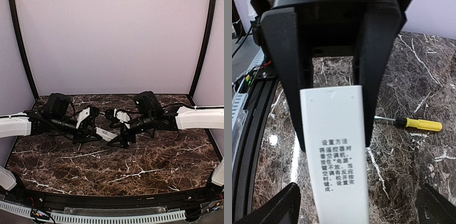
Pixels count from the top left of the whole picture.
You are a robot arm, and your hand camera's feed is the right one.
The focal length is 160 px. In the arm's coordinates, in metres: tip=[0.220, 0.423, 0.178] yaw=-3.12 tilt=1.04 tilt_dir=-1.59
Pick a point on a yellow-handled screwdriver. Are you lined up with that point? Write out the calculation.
Yellow-handled screwdriver: at (419, 124)
Going straight down, the gripper lands at: (359, 193)
Gap right in the image: about 0.128 m
Gap up in the image: about 0.139 m
Image right, in the arm's axes = (cos(yaw), sin(yaw)) = (cos(-3.12), sin(-3.12)) = (-1.000, -0.022)
Image up, in the arm's axes = (-sin(yaw), cos(yaw)) = (0.022, -1.000)
Move = gap right * image right + gap up * image up = 0.128 * (-1.000, -0.022) + 0.139 * (0.022, -1.000) = (-0.125, -0.142) m
Target = tip + move = (0.220, 0.423) + (-0.125, -0.142) = (0.095, 0.281) m
Distance to move = sqrt((-0.125)^2 + (-0.142)^2) = 0.189 m
Lined up (within 0.02 m)? 0.189 >= 0.02, so no
